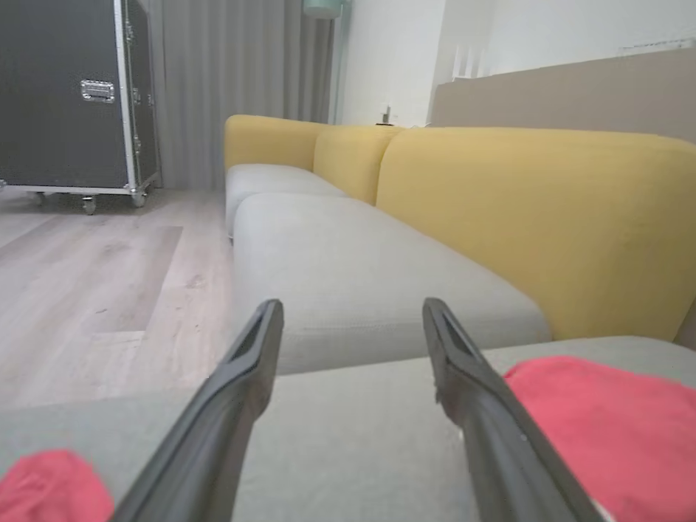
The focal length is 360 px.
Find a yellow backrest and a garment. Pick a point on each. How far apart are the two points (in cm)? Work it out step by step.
Yellow backrest: at (584, 211), depth ≈ 68.6 cm
Garment: at (680, 458), depth ≈ 20.8 cm
Offset in the image plane ≈ 35.1 cm
Depth offset = 68.6 - 20.8 = 47.8 cm
Distance = √(offset in the image plane² + depth offset²) = √(35.1² + 47.8²) = 59.3 cm
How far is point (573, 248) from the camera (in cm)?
70.7
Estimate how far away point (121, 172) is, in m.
2.09
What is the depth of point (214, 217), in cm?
235.2
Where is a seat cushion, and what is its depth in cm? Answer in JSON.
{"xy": [329, 257], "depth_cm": 75.0}
